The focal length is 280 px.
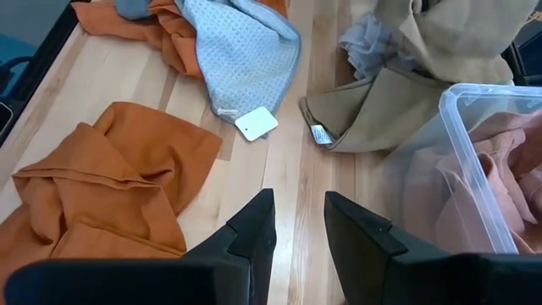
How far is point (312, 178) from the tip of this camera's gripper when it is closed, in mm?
243

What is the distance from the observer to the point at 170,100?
0.343 m

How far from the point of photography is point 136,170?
0.925ft

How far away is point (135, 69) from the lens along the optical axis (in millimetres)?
348

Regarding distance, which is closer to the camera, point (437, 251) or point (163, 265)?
point (163, 265)

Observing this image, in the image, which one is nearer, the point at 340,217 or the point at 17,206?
the point at 340,217

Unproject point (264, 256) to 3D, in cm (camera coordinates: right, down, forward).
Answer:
(-0.2, 2.8, 7.5)

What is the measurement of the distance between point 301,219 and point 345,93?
0.191 metres

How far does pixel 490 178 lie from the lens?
0.820ft

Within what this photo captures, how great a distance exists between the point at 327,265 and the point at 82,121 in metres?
0.320

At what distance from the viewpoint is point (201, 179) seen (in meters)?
0.307

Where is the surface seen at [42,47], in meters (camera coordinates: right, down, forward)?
(-0.279, -0.128, 0.329)

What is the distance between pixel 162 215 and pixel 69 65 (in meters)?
0.224

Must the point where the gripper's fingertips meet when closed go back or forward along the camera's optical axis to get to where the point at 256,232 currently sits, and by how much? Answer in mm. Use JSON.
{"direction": "back", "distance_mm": 39}

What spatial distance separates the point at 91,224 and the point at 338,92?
1.111 feet

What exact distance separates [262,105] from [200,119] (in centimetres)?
8.4

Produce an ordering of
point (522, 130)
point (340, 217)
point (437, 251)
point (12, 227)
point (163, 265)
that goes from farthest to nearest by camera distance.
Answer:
point (522, 130) > point (12, 227) > point (340, 217) > point (437, 251) > point (163, 265)

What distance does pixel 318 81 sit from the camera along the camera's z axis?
0.414 metres

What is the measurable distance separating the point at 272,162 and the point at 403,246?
0.283 m

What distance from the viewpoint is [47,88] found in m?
0.312

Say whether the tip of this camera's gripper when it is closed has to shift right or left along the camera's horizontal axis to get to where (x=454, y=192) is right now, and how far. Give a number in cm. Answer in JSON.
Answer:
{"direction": "right", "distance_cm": 15.3}

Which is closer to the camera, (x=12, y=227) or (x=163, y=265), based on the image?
(x=163, y=265)

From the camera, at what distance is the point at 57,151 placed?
258 mm

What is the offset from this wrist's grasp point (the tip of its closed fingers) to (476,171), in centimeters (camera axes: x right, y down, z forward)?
(15.5, -0.4, 11.3)

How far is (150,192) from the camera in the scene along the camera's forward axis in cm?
26.7

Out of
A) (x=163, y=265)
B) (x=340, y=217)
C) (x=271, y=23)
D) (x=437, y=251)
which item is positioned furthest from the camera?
(x=271, y=23)

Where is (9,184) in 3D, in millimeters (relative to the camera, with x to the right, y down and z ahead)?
(-258, 30, 266)
